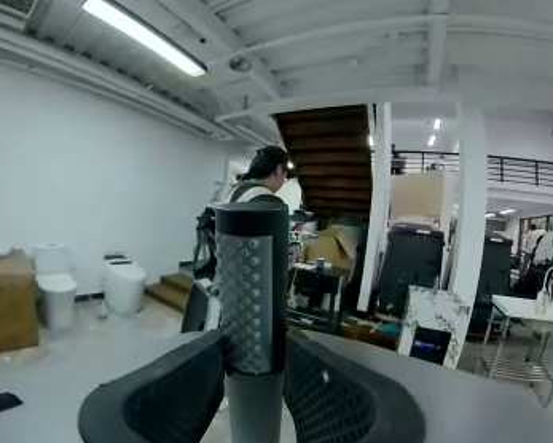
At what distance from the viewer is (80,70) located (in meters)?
1.681

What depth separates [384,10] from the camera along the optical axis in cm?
141.4

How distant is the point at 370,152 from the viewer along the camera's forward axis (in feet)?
10.848

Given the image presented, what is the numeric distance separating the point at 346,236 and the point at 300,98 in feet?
5.439

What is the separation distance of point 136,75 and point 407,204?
4336mm

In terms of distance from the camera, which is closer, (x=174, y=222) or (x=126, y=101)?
(x=126, y=101)

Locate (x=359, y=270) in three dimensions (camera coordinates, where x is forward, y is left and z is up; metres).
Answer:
(2.907, -1.028, -0.601)

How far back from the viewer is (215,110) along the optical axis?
3518 mm

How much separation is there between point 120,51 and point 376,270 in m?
3.773

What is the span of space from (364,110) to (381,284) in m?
2.125

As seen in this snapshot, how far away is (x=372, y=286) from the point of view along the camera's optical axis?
8.324 ft

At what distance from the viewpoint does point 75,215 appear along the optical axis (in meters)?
2.202

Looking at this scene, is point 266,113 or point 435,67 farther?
point 266,113

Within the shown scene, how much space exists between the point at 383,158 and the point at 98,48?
338.6cm

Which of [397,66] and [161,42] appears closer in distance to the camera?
[161,42]

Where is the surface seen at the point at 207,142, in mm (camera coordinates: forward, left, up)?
(4041, 1209, 1414)

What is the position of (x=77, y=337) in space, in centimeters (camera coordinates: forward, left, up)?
(165.3, 178.7, -108.4)

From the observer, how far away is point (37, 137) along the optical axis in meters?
1.703

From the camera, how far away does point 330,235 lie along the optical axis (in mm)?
2410

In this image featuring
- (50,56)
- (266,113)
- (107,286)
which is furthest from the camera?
(266,113)

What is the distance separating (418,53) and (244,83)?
6.537 feet

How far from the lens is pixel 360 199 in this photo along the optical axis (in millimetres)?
4031

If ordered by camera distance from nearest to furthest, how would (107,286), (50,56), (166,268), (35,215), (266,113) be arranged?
(50,56)
(35,215)
(107,286)
(266,113)
(166,268)
